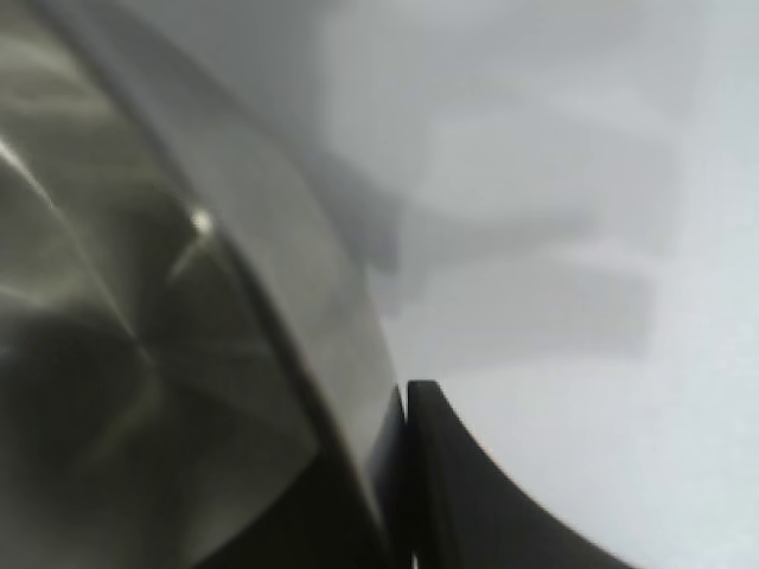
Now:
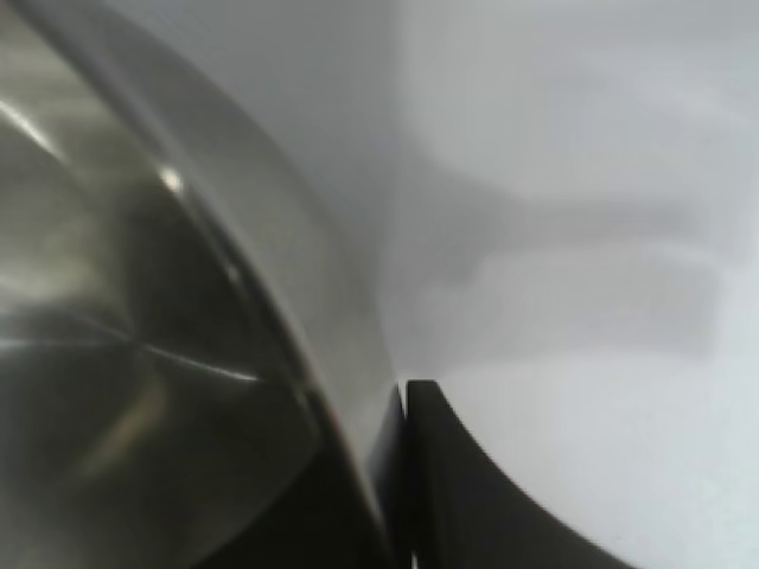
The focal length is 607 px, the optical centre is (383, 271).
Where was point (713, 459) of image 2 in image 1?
[502, 389]
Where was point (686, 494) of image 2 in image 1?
[484, 426]
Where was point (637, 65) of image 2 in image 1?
[384, 27]
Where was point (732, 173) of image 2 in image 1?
[479, 120]
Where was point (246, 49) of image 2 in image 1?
out of view
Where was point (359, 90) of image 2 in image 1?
[136, 70]
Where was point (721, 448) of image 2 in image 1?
[508, 378]
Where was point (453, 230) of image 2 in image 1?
[244, 199]
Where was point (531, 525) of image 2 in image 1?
on the gripper
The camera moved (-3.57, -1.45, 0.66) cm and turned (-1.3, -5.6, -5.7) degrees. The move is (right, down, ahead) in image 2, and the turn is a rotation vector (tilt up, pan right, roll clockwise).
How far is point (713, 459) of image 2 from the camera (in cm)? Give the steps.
In image 1: (502, 389)
Lens distortion: small
Corrected for the turn = (502, 389) rotated by (1.3, 5.6, 5.7) degrees = (552, 392)
Parallax in x = 552 − 713 = -161 px
Pixels from centre = 552 − 383 = 169 px
Depth = (focal length × move right − pixels from centre × move ahead) ÷ parallax = (607 × (-3.57) − 169 × 0.66) ÷ (-161) = (-2166.99 − 111.54) ÷ (-161) = -2278.53 ÷ (-161) = 14.2 cm
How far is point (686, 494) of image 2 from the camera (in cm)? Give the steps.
In image 1: (484, 426)
Lens distortion: small
Corrected for the turn = (484, 426) rotated by (1.3, 5.6, 5.7) degrees = (530, 427)
Parallax in x = 530 − 686 = -156 px
Pixels from centre = 530 − 383 = 147 px
Depth = (focal length × move right − pixels from centre × move ahead) ÷ parallax = (607 × (-3.57) − 147 × 0.66) ÷ (-156) = (-2166.99 − 97.02) ÷ (-156) = -2264.01 ÷ (-156) = 14.5 cm
